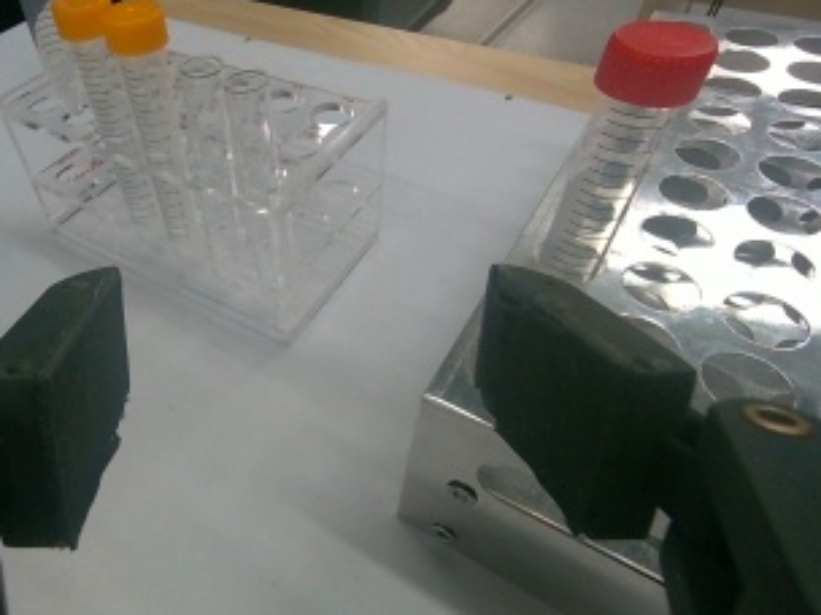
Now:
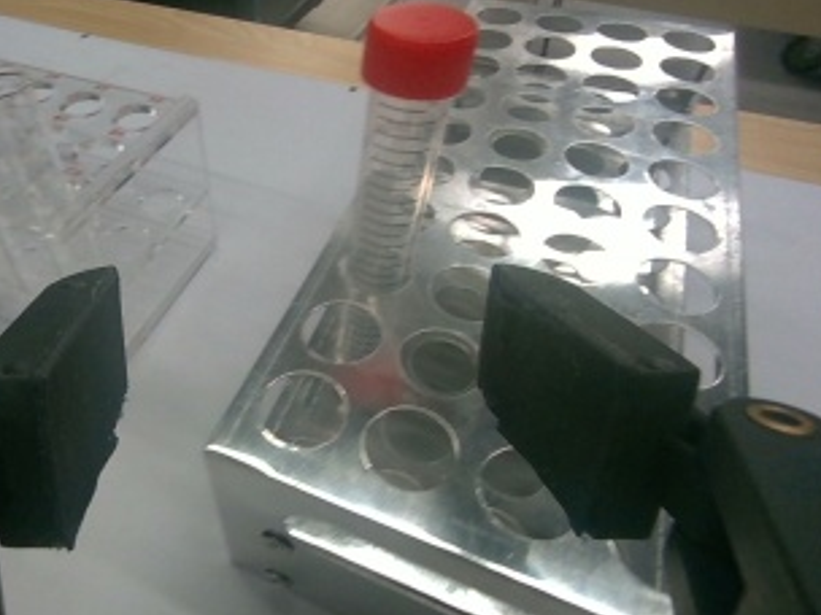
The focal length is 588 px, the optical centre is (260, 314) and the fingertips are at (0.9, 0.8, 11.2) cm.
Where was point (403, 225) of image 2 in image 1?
[606, 220]
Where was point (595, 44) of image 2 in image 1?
[792, 58]
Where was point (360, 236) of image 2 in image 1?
[562, 228]
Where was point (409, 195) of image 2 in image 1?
[618, 193]
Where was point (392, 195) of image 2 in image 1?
[602, 192]
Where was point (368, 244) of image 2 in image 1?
[569, 236]
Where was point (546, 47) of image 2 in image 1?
[736, 60]
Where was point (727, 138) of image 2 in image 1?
out of view
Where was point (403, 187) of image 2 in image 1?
[614, 185]
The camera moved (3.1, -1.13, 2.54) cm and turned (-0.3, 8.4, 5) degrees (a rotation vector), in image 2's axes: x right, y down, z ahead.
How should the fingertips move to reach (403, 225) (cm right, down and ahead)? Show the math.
Same point in image 1: (606, 220)
Lens distortion: small
Corrected for the turn = (606, 220) rotated by (0.3, -8.4, -5) degrees = (490, 199)
Parallax in x = 490 - 403 = 87 px
Pixels from centre = 490 - 260 = 230 px
Depth = (focal length * move right - pixels from centre * move ahead) / parallax = (588 * 3.1 - 230 * 2.54) / 87 = (1822.8 - 584.2) / 87 = 1238.6 / 87 = 14.2 cm
Right of the camera = (x - centre x) * depth / focal length = (403 - 260) * 14.2 / 588 = 3.5 cm
Down from the camera = (y - centre y) * depth / focal length = (225 - 314) * 14.2 / 588 = -2.1 cm
From the fingertips = (right, down, depth) - fingertips = (3.5, -2.1, 14.2) - (0.9, 0.8, 11.2) = (2.6, -2.9, 3.0) cm
Is that point where the fingertips would close? no
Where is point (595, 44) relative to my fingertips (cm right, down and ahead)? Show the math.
Same point in image 1: (792, 58)
Lens distortion: small
Corrected for the turn = (792, 58) rotated by (0.3, -8.4, -5) degrees = (633, 45)
Parallax in x = 633 - 595 = 38 px
Pixels from centre = 633 - 260 = 373 px
Depth = (focal length * move right - pixels from centre * move ahead) / parallax = (588 * 3.1 - 373 * 2.54) / 38 = (1822.8 - 947.42) / 38 = 875.38 / 38 = 23.0 cm
Right of the camera: about 13.3 cm
Down from the camera: about -10.7 cm
From the fingertips = (right, down, depth) - fingertips = (13.3, -10.7, 23.0) - (0.9, 0.8, 11.2) = (12.4, -11.5, 11.8) cm
Is that point where the fingertips would close? no
